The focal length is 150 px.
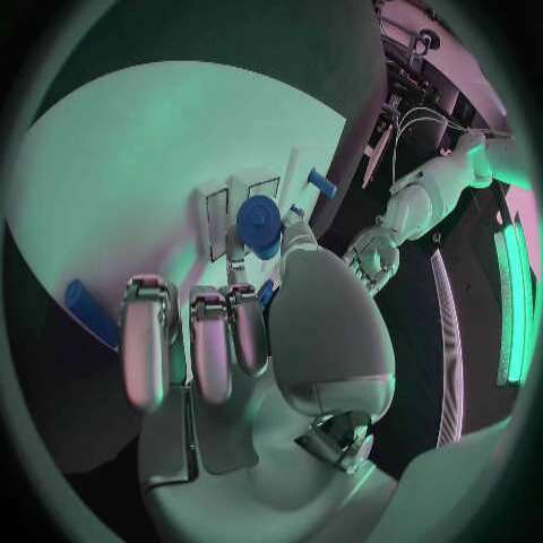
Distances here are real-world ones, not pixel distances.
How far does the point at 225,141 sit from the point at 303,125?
102mm

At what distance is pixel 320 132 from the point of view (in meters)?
0.17

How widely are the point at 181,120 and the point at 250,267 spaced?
18.4cm

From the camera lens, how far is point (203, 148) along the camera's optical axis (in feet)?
0.27

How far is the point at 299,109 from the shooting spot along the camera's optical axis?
0.12 meters

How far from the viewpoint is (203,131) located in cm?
7.4

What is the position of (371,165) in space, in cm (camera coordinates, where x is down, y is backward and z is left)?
(-80.8, -114.2, -99.6)

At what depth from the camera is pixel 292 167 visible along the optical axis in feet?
0.55

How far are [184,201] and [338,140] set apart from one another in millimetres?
286

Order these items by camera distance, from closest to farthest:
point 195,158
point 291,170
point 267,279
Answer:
point 195,158 < point 291,170 < point 267,279

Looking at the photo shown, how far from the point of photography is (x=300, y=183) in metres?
0.20

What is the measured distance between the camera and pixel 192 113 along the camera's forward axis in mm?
63

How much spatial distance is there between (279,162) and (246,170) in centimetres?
4.7

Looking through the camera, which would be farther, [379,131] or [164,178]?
[379,131]

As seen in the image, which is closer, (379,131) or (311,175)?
(311,175)

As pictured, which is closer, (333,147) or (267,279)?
(333,147)

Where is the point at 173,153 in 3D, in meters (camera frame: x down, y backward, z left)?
(-0.054, -0.068, 0.054)

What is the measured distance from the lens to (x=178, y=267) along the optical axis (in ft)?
0.39

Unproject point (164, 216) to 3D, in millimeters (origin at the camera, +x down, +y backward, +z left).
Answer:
(-29, -85, 68)

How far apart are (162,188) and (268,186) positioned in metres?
0.09

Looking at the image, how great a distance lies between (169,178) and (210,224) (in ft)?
0.14

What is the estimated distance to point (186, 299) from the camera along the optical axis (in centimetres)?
14.6

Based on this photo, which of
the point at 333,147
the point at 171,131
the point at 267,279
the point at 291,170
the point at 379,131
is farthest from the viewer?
the point at 379,131
